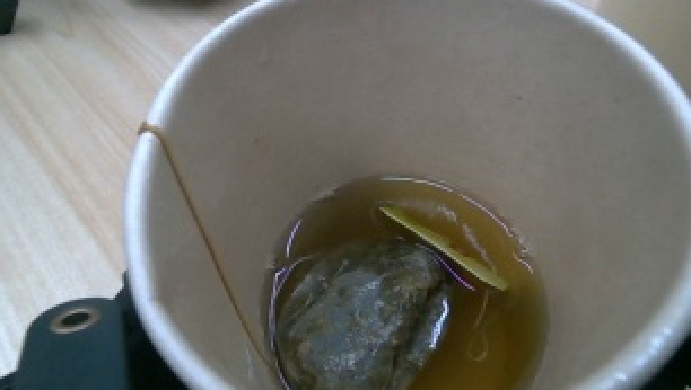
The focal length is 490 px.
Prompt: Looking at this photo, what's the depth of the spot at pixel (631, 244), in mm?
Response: It's roughly 77 mm from the lens.

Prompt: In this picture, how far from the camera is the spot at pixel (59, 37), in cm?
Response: Its depth is about 23.0 cm.

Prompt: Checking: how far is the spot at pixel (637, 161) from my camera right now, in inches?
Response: Somewhere near 3.0 in.

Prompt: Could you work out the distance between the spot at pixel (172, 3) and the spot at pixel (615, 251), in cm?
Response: They're about 23.1 cm apart.

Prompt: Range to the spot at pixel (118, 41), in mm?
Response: The depth is 223 mm.

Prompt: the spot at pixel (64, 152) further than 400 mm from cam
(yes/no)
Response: No

